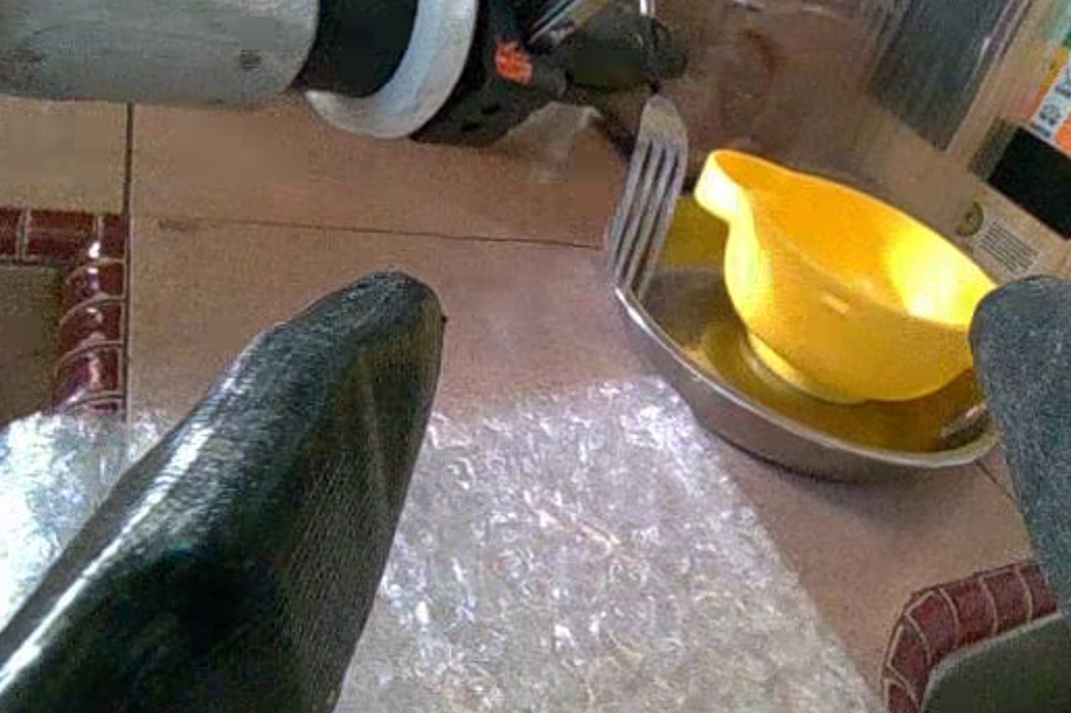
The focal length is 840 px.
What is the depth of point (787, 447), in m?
0.271
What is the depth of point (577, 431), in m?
0.237
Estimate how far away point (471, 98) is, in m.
0.213
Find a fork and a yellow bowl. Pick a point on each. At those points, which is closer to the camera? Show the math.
Fork: at (637, 231), depth ≈ 31.3 cm
Yellow bowl: at (855, 302), depth ≈ 27.4 cm
Compare the depths: 27.4 < 31.3
Closer: yellow bowl
